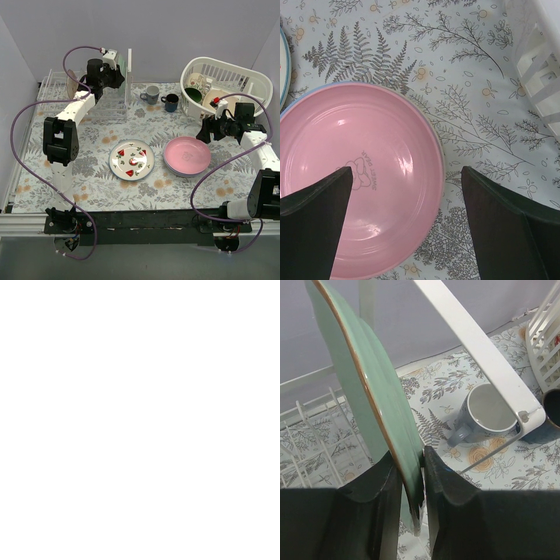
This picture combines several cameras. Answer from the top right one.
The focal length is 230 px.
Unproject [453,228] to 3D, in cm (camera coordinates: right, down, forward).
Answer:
(3.8, 10.1, 26.2)

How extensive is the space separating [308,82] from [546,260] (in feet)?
1.053

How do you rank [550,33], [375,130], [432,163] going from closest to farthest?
[550,33], [432,163], [375,130]

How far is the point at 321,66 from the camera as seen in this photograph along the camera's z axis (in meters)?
0.298

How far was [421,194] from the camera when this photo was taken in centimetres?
23.3

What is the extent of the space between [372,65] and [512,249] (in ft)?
0.855

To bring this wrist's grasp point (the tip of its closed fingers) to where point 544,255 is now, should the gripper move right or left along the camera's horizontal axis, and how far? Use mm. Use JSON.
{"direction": "right", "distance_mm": 42}

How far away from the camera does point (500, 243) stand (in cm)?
8.9

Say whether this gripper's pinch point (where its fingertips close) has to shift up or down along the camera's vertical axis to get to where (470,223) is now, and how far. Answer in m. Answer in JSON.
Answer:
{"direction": "down", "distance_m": 0.026}

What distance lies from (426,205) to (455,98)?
0.125 m

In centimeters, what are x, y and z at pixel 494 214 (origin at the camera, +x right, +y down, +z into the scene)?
(3.0, 3.0, 9.4)

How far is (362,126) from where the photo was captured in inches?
9.98

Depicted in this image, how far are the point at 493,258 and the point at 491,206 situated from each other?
2.1 cm

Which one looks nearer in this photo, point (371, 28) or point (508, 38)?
point (508, 38)

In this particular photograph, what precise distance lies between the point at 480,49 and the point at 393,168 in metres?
0.166

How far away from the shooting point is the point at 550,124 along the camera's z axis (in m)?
0.223

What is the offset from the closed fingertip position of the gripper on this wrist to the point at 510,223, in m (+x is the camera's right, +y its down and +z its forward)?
(0.041, 0.008, -0.068)

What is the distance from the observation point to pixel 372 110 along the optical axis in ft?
0.821

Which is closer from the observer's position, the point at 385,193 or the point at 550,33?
the point at 550,33

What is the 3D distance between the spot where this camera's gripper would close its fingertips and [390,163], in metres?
0.100

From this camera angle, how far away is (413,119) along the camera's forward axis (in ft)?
0.766

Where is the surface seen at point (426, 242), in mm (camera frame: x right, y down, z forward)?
(7, 120, 267)

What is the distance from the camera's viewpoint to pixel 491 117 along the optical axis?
10.19 inches

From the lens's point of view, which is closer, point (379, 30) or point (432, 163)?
point (432, 163)

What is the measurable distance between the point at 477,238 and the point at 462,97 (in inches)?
7.05

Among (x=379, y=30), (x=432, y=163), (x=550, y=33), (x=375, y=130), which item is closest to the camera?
(x=550, y=33)

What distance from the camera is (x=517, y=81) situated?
0.839 ft
